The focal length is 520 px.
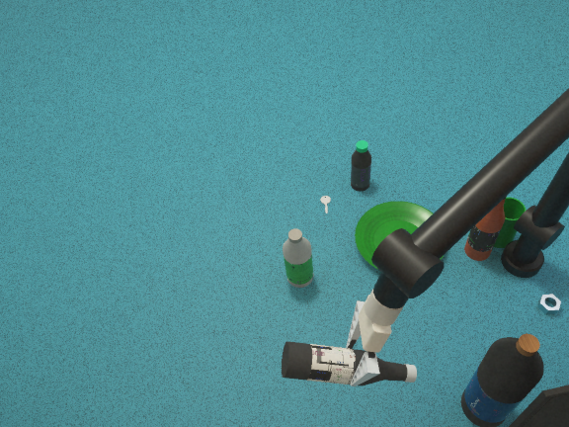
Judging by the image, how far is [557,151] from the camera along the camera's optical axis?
4.660 ft

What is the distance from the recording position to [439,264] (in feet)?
2.263

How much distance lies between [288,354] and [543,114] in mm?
530

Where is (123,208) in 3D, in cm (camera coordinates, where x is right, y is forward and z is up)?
(-44.6, 143.3, 1.5)

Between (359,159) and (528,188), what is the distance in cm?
45.6

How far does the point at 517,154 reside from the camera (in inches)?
28.32

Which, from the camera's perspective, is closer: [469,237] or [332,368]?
[332,368]

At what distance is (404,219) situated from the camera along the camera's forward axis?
4.334 ft

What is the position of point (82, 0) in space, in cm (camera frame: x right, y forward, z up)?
(-83.1, 212.9, 87.5)

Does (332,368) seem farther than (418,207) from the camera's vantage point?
No

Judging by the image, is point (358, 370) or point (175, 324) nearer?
point (358, 370)

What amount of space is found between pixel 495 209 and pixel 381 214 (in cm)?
30.1

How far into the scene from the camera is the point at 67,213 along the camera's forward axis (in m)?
1.437

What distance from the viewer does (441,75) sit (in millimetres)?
1652

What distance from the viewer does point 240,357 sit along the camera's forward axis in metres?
1.141

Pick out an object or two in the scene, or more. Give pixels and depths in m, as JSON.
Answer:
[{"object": "nut", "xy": [550, 299], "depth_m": 1.150}, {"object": "bottle", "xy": [297, 259], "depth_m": 1.136}]

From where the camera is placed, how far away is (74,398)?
3.660 feet

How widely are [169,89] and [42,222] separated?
60.7 cm
